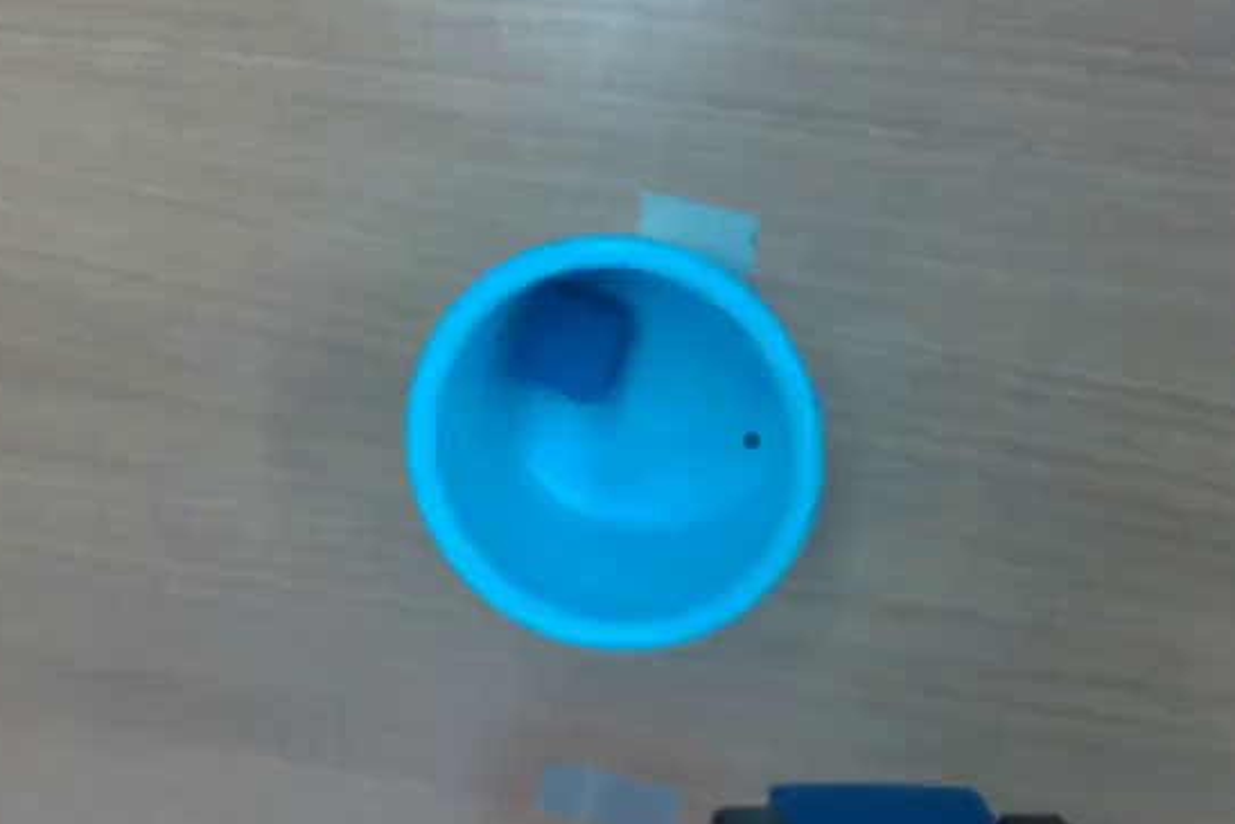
**Question:** Set the gripper width for the blue cup at (612, 423): how wide is it? Don't use digits.
**Answer:** Four inches

